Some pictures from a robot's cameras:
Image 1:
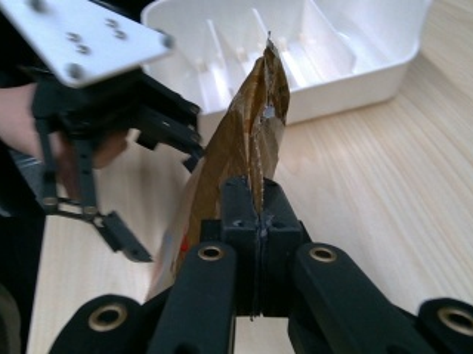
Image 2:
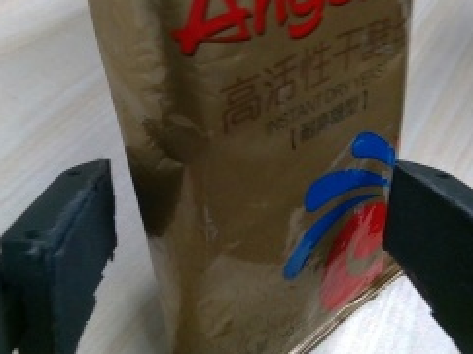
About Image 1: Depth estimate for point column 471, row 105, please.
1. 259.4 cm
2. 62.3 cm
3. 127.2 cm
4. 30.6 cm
4. 30.6 cm
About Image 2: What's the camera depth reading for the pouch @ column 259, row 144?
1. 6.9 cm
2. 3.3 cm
1. 6.9 cm
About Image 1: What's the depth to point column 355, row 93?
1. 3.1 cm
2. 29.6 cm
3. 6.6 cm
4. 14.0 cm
2. 29.6 cm
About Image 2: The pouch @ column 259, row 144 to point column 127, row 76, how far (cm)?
2.3 cm
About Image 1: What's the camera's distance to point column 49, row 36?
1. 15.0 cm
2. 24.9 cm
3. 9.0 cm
1. 15.0 cm
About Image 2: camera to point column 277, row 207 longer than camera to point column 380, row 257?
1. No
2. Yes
1. No
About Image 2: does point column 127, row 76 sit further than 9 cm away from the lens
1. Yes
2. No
2. No
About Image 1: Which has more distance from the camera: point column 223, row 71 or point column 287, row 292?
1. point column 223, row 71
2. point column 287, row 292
1. point column 223, row 71
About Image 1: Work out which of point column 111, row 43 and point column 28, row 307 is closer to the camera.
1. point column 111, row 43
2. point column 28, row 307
1. point column 111, row 43
